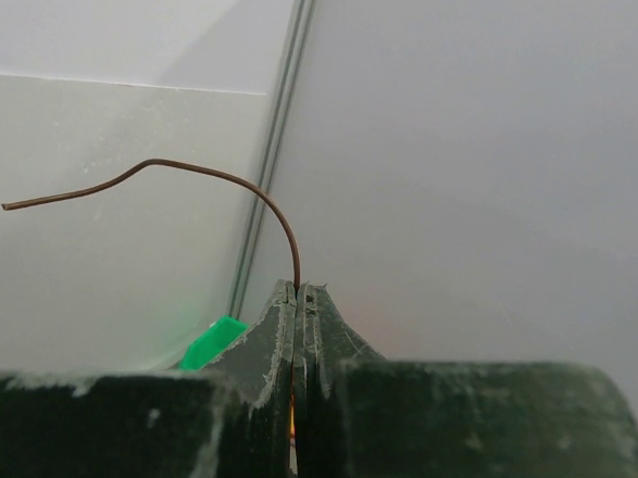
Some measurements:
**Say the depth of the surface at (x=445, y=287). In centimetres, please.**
95.6 cm

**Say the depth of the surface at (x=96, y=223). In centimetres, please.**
70.7 cm

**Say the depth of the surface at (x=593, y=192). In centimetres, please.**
79.8 cm

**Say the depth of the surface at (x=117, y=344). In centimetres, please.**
86.5 cm

